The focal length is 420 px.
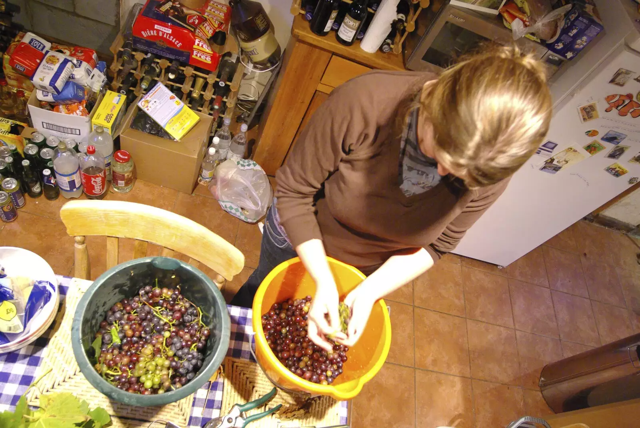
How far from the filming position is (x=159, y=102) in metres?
2.07

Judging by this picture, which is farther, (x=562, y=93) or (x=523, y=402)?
(x=523, y=402)

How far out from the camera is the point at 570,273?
270 centimetres

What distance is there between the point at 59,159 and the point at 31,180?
0.18 m

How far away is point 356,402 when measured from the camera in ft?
6.25

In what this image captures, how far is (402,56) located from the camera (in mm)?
1875

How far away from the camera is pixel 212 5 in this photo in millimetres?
1999

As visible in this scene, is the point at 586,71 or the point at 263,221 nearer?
the point at 586,71

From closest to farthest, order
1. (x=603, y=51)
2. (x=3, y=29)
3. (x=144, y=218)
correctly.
(x=144, y=218) → (x=603, y=51) → (x=3, y=29)

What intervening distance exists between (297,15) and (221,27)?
443 mm

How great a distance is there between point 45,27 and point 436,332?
8.81 feet

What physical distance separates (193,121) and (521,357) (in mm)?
2126

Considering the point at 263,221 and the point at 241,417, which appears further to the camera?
the point at 263,221

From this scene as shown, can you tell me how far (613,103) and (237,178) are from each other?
5.43 ft

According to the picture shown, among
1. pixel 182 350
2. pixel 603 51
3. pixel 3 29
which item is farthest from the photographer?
pixel 3 29

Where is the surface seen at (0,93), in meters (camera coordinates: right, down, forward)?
(-1.59, -0.60, 2.10)

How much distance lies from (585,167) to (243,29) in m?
1.69

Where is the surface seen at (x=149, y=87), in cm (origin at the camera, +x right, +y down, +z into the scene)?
(-88, -65, 219)

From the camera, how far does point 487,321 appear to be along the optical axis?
7.72ft

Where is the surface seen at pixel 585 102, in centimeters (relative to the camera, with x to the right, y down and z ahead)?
(101, -43, 161)

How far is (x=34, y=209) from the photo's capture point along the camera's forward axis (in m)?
1.98

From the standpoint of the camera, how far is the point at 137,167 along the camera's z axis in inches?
84.3

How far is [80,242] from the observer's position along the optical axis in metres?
1.04
